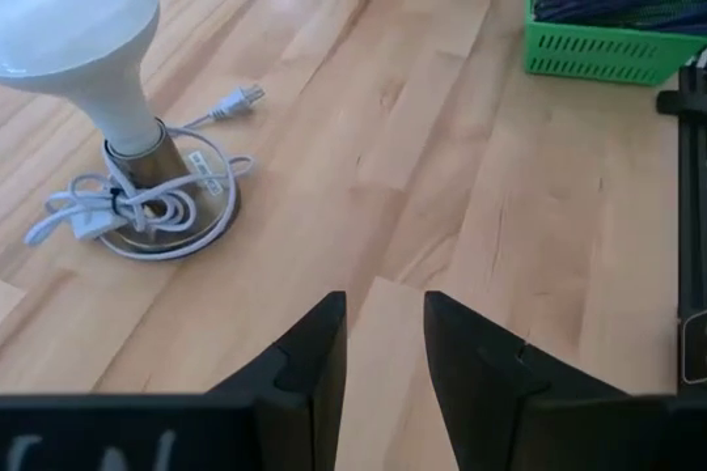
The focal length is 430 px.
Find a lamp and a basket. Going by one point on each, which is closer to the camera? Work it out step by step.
Lamp: pixel (62, 47), depth: about 17.6 cm
Basket: pixel (609, 54), depth: about 37.6 cm
Depths: 17.6 < 37.6
Closer: lamp
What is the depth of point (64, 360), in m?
0.273
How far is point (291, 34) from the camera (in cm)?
47.1
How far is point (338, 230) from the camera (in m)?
0.323
